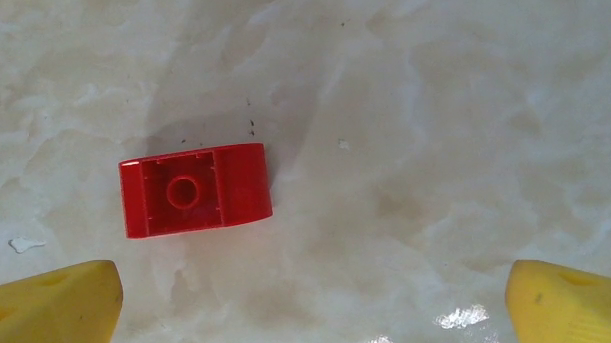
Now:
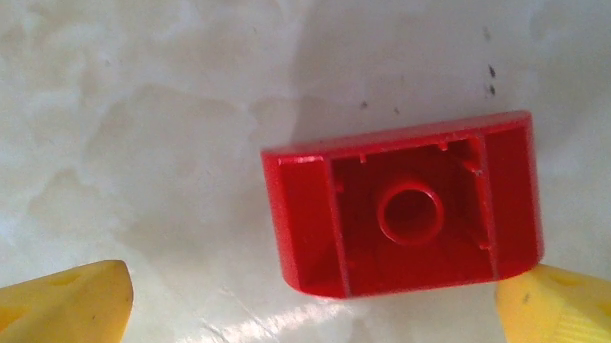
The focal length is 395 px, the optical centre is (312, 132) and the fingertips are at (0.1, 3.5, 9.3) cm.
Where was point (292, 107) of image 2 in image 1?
[145, 142]
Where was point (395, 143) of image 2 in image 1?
[174, 154]
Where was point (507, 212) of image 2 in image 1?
[232, 191]
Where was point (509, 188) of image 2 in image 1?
[234, 178]
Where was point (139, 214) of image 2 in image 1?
[53, 205]
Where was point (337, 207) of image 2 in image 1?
[144, 187]
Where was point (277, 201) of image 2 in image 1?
[121, 188]
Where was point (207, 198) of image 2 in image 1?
[94, 195]
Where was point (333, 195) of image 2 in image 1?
[142, 181]
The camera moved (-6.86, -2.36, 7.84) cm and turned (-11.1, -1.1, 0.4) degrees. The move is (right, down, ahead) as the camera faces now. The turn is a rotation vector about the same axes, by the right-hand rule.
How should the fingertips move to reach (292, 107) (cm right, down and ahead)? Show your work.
Match in image 1: (145, 142)
Lens distortion: small
Corrected for the turn = (145, 142) rotated by (11.1, 1.1, -0.4) degrees = (151, 66)
Disparity in x = 151 − 292 = -141 px
Pixels from centre = 151 − 312 = -161 px
Depth = (focal length × move right − pixels from centre × move ahead) / disparity = (395 × (-6.86) − (-161) × 7.84) / (-141) = (-2709.7 − (-1262.24)) / (-141) = -1447.46 / (-141) = 10.3 cm
Right of the camera = (x − centre x) × depth / focal length = (292 − 312) × 10.3 / 395 = -0.5 cm
Down from the camera = (y − centre y) × depth / focal length = (107 − 132) × 10.3 / 395 = -0.7 cm
Offset = (right, down, depth) − fingertips = (-0.5, -0.7, 10.3) − (0.1, 3.5, 9.3) = (-0.6, -4.2, 1.0) cm
Between the fingers? no
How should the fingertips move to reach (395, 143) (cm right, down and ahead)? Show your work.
Match in image 1: (174, 154)
Lens distortion: small
Corrected for the turn = (174, 154) rotated by (11.1, 1.1, -0.4) degrees = (181, 78)
Disparity in x = 181 − 395 = -214 px
Pixels from centre = 181 − 312 = -131 px
Depth = (focal length × move right − pixels from centre × move ahead) / disparity = (395 × (-6.86) − (-131) × 7.84) / (-214) = (-2709.7 − (-1027.04)) / (-214) = -1682.66 / (-214) = 7.9 cm
Right of the camera = (x − centre x) × depth / focal length = (395 − 312) × 7.9 / 395 = 1.7 cm
Down from the camera = (y − centre y) × depth / focal length = (143 − 132) × 7.9 / 395 = 0.2 cm
Offset = (right, down, depth) − fingertips = (1.7, 0.2, 7.9) − (0.1, 3.5, 9.3) = (1.6, -3.3, -1.4) cm
Between the fingers? no
